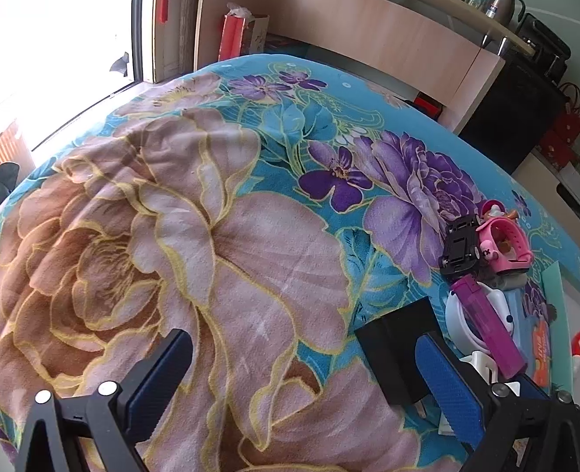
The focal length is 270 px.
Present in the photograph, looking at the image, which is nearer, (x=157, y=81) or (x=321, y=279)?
(x=321, y=279)

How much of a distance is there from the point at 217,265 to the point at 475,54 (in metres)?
1.436

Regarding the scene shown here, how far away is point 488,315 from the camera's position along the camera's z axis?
0.138m

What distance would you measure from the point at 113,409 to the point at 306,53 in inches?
71.03

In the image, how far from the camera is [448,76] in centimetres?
98.4

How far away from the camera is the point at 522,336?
0.427 ft

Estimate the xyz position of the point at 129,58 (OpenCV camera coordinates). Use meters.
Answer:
(-0.880, -0.982, 1.032)

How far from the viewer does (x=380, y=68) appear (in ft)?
3.769

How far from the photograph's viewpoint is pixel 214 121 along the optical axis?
0.215 meters

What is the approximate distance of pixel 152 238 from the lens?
149mm

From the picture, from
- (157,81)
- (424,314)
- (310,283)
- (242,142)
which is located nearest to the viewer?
(424,314)

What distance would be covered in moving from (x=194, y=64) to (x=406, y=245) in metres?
1.389

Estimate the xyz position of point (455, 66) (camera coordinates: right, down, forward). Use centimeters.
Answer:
(78.4, -84.0, 92.6)

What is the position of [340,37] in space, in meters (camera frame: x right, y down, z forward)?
(0.250, -1.047, 1.113)

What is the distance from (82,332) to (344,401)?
0.491 ft

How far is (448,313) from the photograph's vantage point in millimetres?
163

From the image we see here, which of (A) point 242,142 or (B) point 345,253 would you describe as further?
(A) point 242,142

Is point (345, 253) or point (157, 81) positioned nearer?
point (345, 253)

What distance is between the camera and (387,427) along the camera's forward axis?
0.115 meters

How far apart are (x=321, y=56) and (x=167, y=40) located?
35.52 inches

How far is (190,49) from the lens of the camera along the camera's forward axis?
3.468ft

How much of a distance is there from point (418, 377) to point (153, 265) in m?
0.159

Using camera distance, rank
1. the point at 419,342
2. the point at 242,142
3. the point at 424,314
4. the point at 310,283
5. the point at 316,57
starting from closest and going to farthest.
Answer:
the point at 419,342, the point at 424,314, the point at 310,283, the point at 242,142, the point at 316,57
